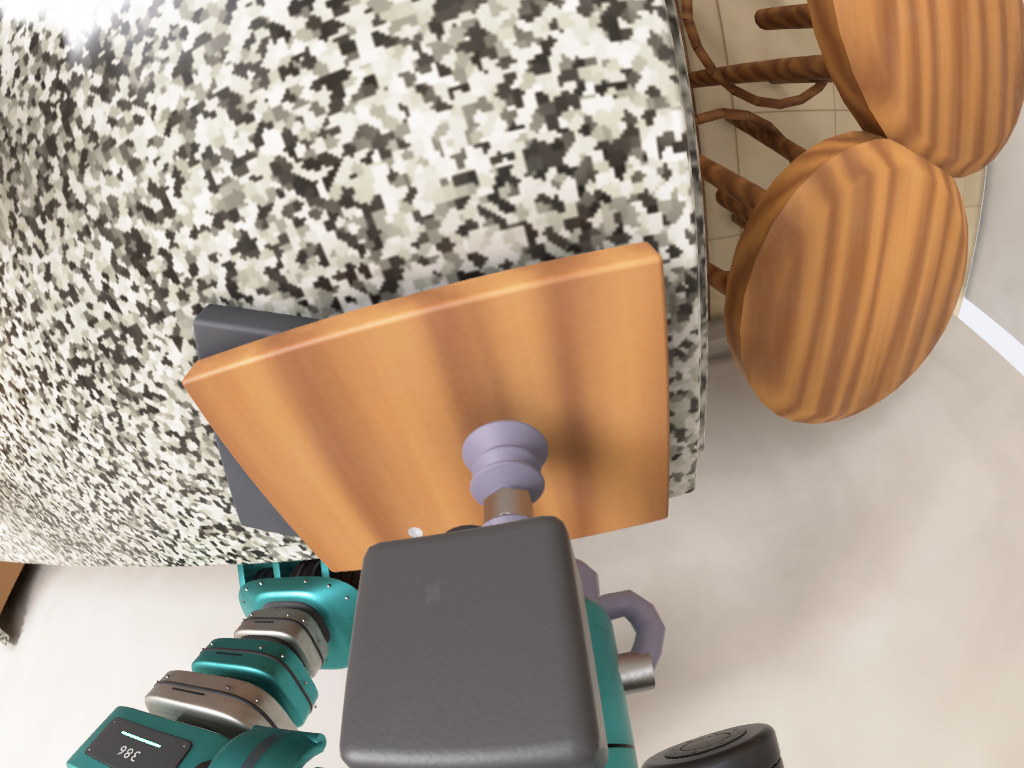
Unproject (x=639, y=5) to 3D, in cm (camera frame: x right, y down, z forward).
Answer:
(3.6, -10.7, 9.9)

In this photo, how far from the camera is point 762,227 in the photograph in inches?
16.21

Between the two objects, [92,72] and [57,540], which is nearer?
[92,72]

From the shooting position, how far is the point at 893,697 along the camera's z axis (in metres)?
0.440

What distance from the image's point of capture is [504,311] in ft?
0.414

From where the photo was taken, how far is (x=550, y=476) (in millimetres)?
167

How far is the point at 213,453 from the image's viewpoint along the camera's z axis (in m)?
0.191

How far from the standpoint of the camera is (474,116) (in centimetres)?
11.8

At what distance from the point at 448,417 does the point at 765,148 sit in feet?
3.874

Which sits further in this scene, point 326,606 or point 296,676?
point 326,606

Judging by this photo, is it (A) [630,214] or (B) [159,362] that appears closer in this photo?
(A) [630,214]

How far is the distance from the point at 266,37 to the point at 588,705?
166 mm

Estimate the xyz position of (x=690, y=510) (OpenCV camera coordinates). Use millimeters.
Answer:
(351, 249, 854)

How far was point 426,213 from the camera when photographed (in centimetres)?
13.5

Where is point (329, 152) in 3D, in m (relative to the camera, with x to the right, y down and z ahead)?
(-0.054, -0.069, 0.121)

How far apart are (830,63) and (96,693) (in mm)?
1860

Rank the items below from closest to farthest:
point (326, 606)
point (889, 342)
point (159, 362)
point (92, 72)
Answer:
point (92, 72) < point (159, 362) < point (889, 342) < point (326, 606)

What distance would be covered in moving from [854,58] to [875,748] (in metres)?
0.887

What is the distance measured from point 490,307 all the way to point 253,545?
0.218 m

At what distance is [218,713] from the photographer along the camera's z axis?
316 millimetres

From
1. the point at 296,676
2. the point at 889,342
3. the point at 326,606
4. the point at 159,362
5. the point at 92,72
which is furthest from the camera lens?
the point at 326,606

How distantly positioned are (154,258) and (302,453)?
0.093 metres

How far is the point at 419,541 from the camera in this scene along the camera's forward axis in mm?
66
